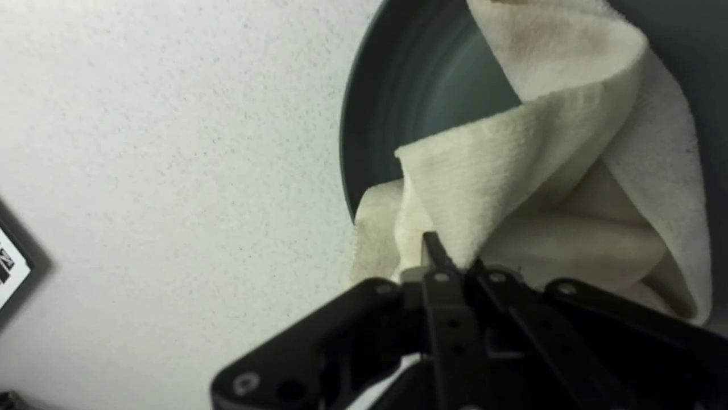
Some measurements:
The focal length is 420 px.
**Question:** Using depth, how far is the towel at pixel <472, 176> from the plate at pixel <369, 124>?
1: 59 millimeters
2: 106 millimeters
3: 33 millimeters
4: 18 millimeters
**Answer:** 2

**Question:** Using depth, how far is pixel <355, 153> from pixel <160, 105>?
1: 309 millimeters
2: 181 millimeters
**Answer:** 2

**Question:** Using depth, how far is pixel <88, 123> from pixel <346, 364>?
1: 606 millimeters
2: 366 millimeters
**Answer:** 2

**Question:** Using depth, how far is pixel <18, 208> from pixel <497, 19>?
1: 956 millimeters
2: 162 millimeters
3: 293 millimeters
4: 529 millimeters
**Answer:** 4

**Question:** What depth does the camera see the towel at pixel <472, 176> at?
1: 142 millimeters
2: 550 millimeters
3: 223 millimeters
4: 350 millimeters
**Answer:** 1

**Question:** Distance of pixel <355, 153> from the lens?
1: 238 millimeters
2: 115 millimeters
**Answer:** 1

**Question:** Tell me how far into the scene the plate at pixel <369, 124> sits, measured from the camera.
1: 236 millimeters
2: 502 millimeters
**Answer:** 1

